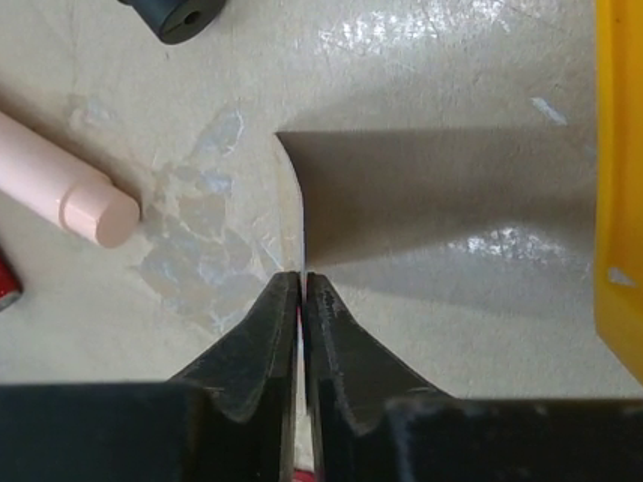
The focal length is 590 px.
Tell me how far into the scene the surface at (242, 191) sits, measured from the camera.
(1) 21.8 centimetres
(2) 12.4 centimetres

1

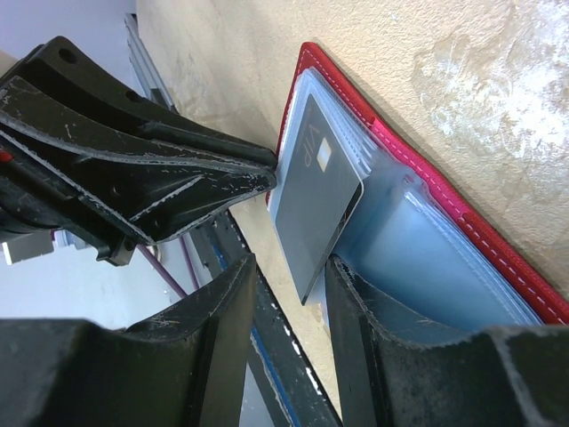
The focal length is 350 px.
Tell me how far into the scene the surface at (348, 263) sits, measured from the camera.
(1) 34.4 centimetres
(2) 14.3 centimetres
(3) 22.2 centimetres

2

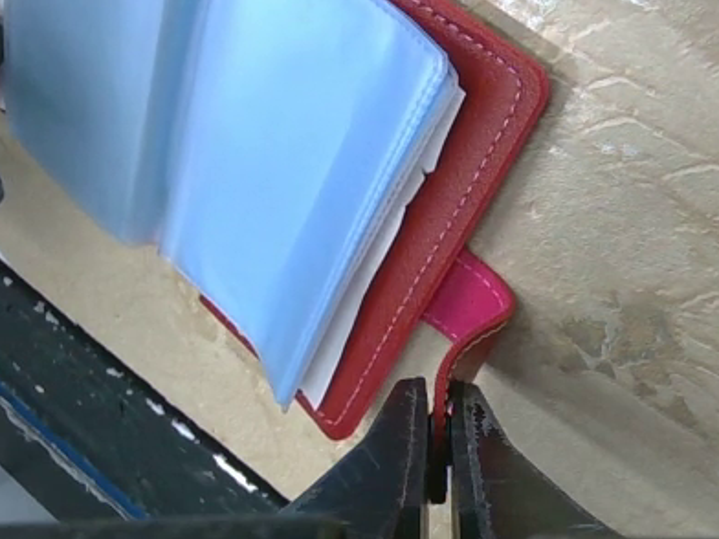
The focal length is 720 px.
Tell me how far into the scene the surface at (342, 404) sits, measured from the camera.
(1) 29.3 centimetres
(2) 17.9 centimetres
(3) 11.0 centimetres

2

